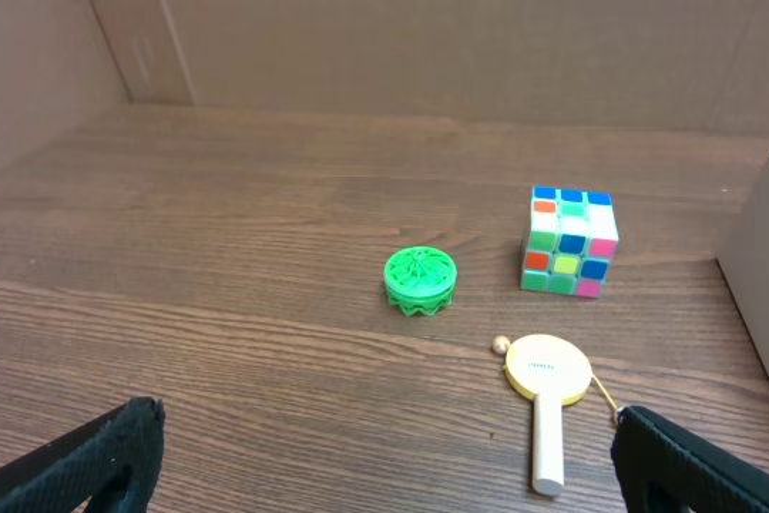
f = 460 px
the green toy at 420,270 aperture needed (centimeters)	5
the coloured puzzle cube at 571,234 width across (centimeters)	6
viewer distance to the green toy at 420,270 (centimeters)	33
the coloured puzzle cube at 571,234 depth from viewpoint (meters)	0.30
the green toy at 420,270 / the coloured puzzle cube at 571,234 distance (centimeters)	10
